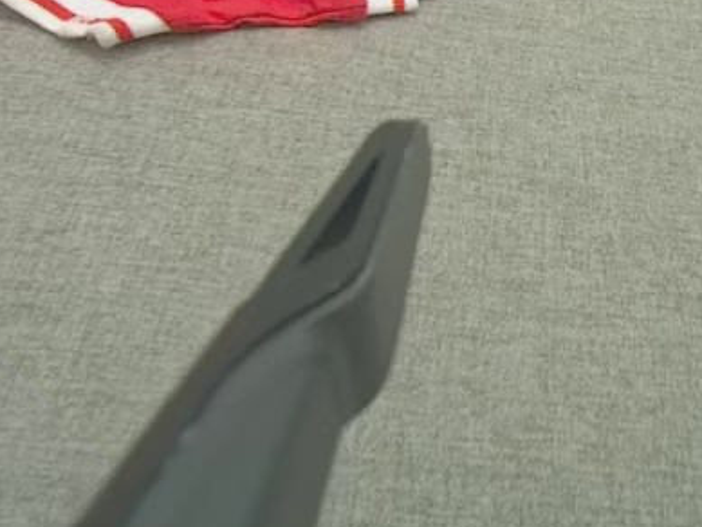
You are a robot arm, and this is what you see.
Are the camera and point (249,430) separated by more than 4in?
No

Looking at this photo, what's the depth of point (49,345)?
That's 7.9in.

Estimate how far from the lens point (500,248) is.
I'd estimate 8.3in.

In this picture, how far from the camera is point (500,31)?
About 10.2in.

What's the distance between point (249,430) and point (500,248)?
Just about 5.6in.

